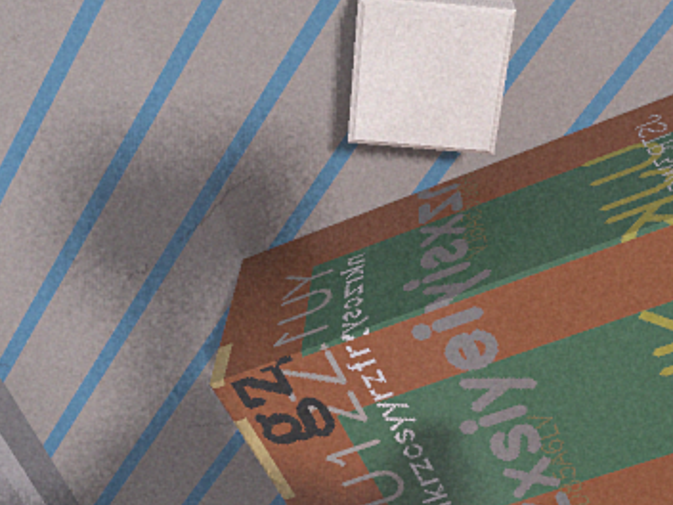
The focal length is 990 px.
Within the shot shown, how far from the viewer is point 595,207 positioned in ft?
0.590

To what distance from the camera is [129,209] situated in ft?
0.739

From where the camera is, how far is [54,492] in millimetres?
260

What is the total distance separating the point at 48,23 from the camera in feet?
0.673

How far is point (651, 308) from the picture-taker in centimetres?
17.4

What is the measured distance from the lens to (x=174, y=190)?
0.222 m

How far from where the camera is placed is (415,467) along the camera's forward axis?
195mm

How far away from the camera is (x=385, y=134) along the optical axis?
18.3cm
